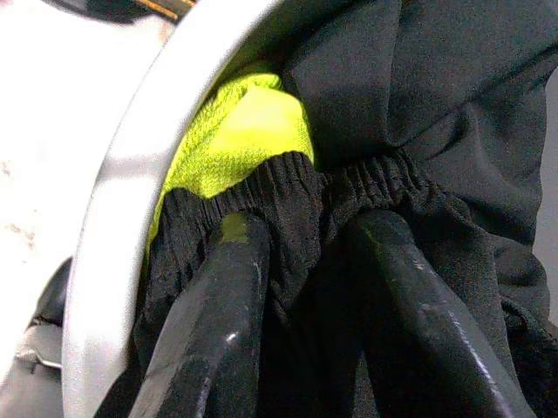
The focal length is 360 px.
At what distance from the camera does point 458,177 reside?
11.9 centimetres

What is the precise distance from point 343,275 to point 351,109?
4.9 cm

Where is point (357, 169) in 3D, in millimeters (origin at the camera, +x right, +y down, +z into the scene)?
(23, -12, 107)

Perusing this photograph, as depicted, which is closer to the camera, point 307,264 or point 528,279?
point 307,264

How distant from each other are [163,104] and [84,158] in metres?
0.59

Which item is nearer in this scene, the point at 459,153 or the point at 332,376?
the point at 332,376

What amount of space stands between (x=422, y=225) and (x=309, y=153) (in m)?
0.04

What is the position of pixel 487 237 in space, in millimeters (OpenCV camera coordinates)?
(56, 7, 95)

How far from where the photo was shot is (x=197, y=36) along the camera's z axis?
0.273ft

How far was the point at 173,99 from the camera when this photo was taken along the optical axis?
0.271 ft

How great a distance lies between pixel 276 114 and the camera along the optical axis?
10.4cm

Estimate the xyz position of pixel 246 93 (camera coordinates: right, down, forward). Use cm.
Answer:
(-1.1, -3.5, 10.6)

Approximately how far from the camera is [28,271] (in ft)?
1.81

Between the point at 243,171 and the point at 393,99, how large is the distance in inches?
2.00

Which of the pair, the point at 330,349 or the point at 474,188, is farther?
the point at 474,188

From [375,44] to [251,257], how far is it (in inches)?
2.77

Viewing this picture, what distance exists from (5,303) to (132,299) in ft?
1.85

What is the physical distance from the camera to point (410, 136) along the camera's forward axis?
109 millimetres

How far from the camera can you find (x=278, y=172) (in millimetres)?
96

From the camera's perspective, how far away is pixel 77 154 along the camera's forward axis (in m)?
0.58

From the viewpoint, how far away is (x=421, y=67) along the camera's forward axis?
0.10 metres
